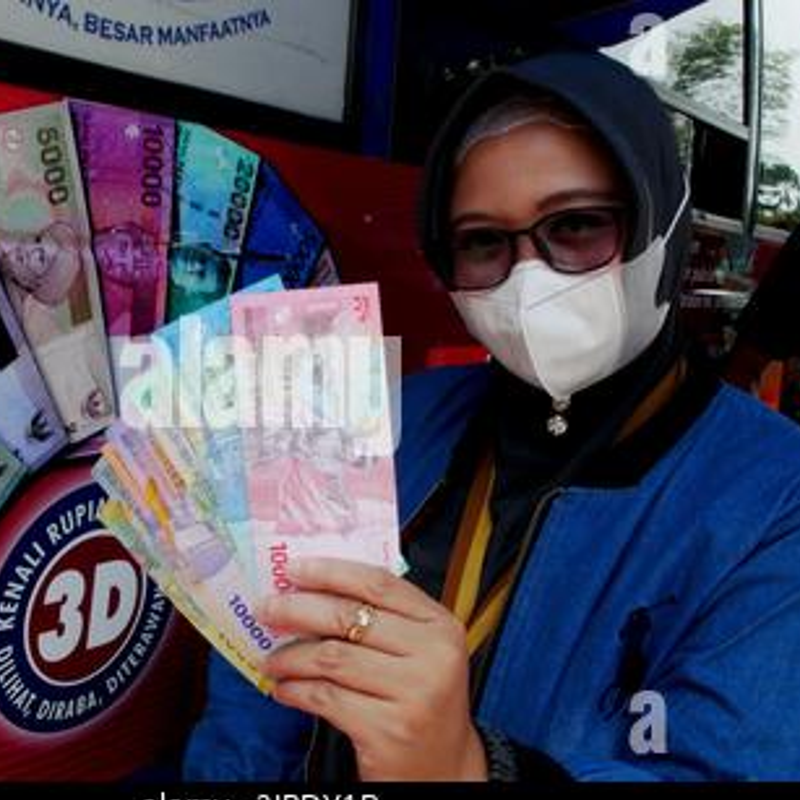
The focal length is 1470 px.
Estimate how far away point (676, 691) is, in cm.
70.2
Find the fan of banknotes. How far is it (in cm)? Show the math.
Pixel: (256, 457)
Edges: (194, 624), (314, 290)
Span in pixels = √((314 - 194)² + (624 - 290)²) = 355 px
Real span ≈ 16.6 cm
Distance = focal length · real span / span in pixels = 1470 · 16.6 / 355 = 68.7 cm
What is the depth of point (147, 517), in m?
0.68
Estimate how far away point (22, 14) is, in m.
0.83
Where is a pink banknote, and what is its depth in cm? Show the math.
Pixel: (316, 428)
Edges: (308, 290), (327, 556)
Span in pixels = √((327 - 308)² + (556 - 290)²) = 267 px
Real span ≈ 12.4 cm
Distance = focal length · real span / span in pixels = 1470 · 12.4 / 267 = 68.3 cm
